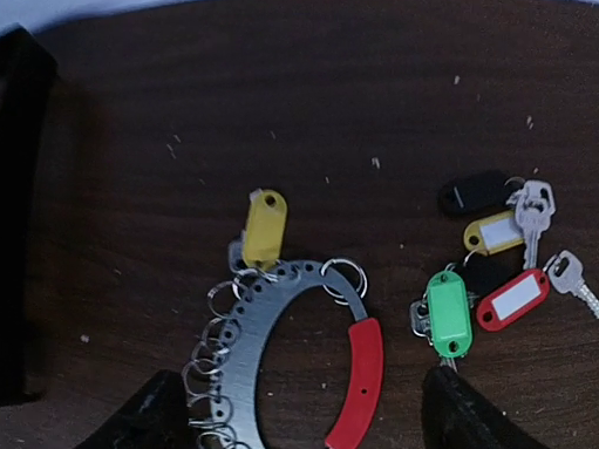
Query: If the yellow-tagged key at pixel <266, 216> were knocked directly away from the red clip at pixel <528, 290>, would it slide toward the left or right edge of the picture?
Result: left
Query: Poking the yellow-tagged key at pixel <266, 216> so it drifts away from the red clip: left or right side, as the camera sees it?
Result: right
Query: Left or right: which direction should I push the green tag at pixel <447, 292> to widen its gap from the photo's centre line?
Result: right
